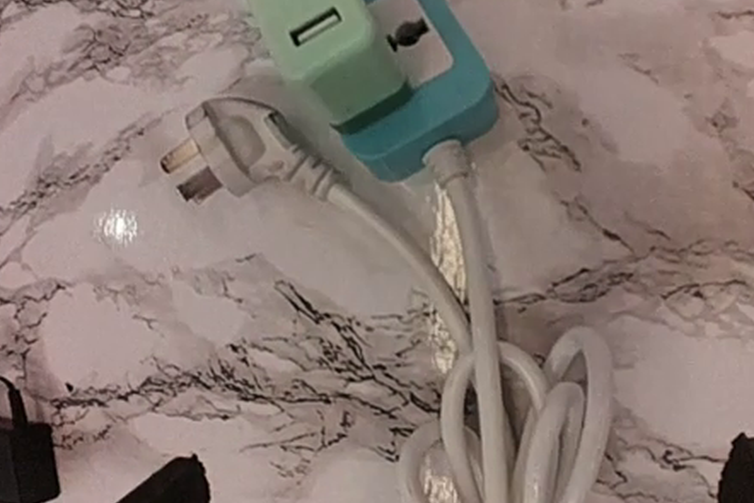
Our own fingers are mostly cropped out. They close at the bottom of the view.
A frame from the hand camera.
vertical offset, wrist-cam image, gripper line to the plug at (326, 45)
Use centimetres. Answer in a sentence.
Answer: According to the wrist camera, the plug at (326, 45) sits relative to the claw's center line at 6.2 cm up.
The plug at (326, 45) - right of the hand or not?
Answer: no
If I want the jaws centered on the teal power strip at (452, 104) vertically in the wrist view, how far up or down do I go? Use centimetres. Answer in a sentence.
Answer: Relative to where the jaws point in the wrist view, the teal power strip at (452, 104) is 3.7 cm up.
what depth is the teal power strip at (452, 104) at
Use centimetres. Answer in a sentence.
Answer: The depth of the teal power strip at (452, 104) is 17.2 cm.
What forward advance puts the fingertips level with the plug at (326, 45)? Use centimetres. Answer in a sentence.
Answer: Depth-wise, along the approach, the plug at (326, 45) lies in front of the fingers by 7.3 cm.
